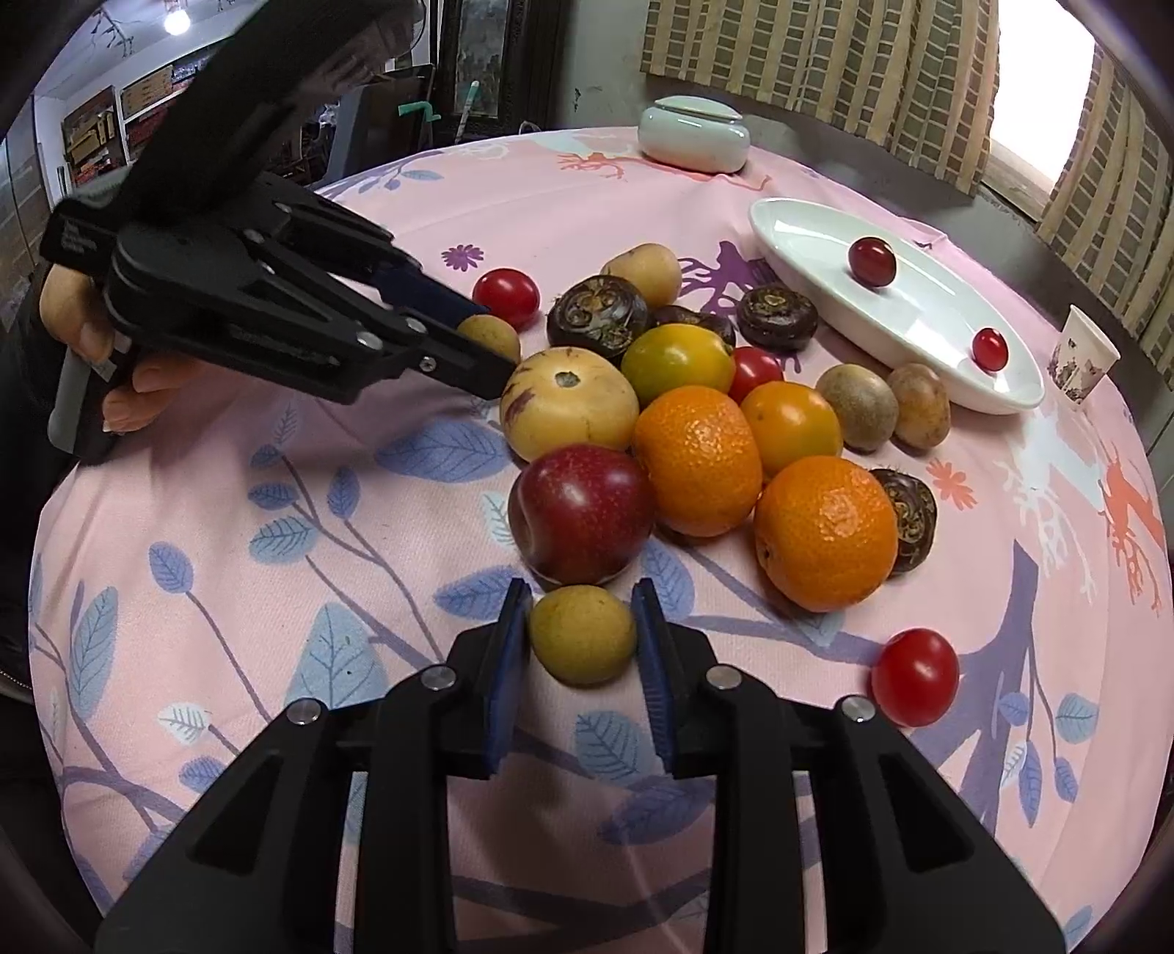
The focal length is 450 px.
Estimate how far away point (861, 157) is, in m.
0.701
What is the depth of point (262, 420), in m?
0.157
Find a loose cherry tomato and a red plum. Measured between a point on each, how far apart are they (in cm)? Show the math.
Loose cherry tomato: at (915, 676), depth: about 9.4 cm
Red plum: at (580, 512), depth: about 10.8 cm
Gap in the image plane: about 10.7 cm
Depth gap = 10.8 - 9.4 = 1.4 cm
Straight-line distance = sqrt(gap in the image plane^2 + depth gap^2) = sqrt(10.7^2 + 1.4^2) = 10.8 cm
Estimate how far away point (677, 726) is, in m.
0.068
